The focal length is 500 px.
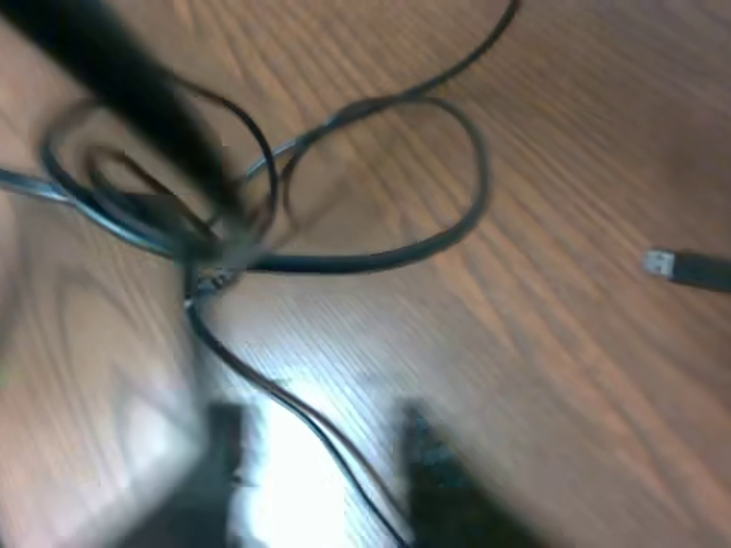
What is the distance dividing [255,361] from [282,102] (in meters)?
0.184

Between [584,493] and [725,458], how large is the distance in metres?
0.063

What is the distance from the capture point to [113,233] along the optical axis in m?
0.376

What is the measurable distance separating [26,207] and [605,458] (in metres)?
0.473

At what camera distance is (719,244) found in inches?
10.29

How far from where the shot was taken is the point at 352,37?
34.3cm

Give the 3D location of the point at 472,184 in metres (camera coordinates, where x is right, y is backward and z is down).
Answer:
(0.063, -0.301, -0.053)

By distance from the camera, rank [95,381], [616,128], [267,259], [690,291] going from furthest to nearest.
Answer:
[95,381] > [267,259] > [616,128] > [690,291]

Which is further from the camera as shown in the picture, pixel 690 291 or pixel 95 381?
pixel 95 381

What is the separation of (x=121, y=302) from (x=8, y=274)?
134 millimetres

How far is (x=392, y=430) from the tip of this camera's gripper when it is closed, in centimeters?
20.3

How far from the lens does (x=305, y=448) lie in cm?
30.1

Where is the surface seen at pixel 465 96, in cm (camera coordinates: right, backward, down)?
(6.1, -31.2, -11.0)

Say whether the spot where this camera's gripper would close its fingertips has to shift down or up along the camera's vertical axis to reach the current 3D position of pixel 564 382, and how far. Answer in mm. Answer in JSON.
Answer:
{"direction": "down", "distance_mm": 22}

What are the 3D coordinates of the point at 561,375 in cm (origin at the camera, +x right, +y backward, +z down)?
(10.1, -27.0, 5.3)

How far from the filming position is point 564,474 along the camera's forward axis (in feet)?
0.856

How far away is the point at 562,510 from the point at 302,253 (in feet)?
0.671

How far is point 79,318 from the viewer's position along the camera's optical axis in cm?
37.0

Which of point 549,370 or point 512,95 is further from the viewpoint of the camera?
point 512,95

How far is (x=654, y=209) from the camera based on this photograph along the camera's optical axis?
0.272 m

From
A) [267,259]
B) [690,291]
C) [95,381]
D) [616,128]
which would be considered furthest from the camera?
[95,381]

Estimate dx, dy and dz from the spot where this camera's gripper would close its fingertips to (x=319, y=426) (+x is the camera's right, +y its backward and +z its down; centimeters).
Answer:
(-1.9, -20.6, 5.9)

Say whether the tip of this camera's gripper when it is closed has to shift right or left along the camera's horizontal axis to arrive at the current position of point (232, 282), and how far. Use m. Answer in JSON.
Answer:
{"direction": "left", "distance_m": 0.083}

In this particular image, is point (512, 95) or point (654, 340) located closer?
point (654, 340)

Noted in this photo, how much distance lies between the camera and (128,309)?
35.8cm

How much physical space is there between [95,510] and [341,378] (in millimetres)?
211

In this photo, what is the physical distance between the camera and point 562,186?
28.7 centimetres
